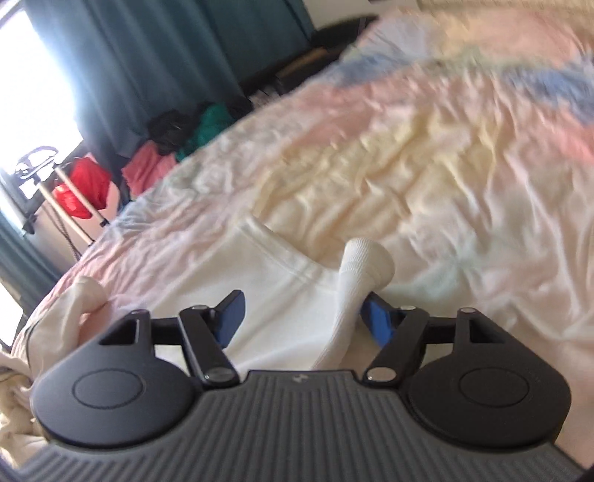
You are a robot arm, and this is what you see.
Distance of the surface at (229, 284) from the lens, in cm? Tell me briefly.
The camera sees the surface at (229, 284) at a depth of 26.3 cm.
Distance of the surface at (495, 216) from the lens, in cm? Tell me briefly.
The z-distance from the camera to the surface at (495, 216) is 20.3 cm.
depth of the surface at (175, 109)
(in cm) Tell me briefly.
The depth of the surface at (175, 109) is 130.6 cm.
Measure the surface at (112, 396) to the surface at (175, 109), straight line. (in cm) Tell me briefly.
Taking depth into account, the surface at (112, 396) and the surface at (175, 109) are 159.4 cm apart.
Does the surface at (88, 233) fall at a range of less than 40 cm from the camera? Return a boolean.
False
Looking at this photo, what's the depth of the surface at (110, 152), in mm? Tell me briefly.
The surface at (110, 152) sits 1196 mm from the camera.
